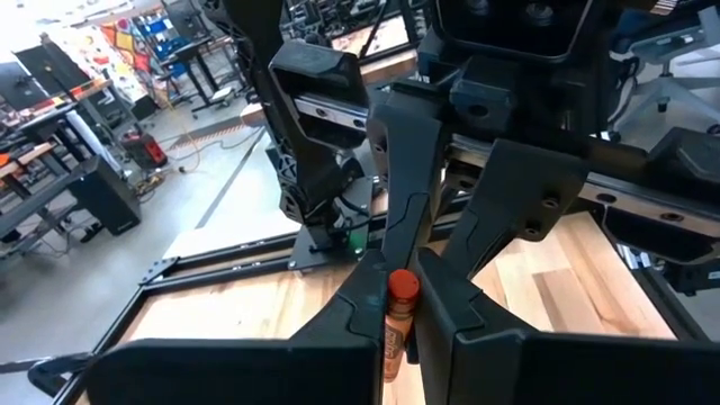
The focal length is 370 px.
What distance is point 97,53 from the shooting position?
14.034ft

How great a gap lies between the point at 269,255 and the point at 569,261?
0.448 metres

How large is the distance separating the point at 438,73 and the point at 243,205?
2.901m

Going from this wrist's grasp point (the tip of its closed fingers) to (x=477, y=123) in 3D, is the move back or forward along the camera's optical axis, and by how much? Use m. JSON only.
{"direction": "forward", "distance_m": 0.025}

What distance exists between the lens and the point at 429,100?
0.446ft

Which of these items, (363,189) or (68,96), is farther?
(68,96)

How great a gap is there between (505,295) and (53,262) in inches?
159.64

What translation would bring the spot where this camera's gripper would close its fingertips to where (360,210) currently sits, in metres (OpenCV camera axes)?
(-0.013, -0.010, 0.476)

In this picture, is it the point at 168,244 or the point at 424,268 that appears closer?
the point at 424,268

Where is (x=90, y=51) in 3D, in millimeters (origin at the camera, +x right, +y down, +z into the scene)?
(-3175, -1802, 4209)

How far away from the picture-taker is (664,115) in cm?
200.7

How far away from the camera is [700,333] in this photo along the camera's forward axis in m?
0.319

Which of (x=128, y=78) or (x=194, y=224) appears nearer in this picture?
(x=194, y=224)

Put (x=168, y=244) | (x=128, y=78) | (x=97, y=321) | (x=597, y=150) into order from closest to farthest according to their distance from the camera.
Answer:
(x=597, y=150)
(x=97, y=321)
(x=168, y=244)
(x=128, y=78)

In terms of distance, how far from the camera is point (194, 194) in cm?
342.6

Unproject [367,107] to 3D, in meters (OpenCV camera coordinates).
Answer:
(0.002, -0.043, 0.162)

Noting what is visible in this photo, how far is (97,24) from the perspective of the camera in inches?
167.62

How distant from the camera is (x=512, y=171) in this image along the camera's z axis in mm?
119

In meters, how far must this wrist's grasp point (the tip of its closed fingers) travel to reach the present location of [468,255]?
0.030

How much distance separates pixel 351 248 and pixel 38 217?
4403 millimetres

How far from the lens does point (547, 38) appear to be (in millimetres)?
117

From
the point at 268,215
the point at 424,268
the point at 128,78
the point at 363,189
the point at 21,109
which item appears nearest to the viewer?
the point at 424,268

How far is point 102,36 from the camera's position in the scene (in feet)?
14.197

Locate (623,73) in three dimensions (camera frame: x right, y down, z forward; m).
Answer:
(1.458, -0.735, 2.009)

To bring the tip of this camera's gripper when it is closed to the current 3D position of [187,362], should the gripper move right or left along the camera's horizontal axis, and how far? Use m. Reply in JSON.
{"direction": "left", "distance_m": 0.026}

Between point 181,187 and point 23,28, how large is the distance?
2.328m

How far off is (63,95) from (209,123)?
166.9cm
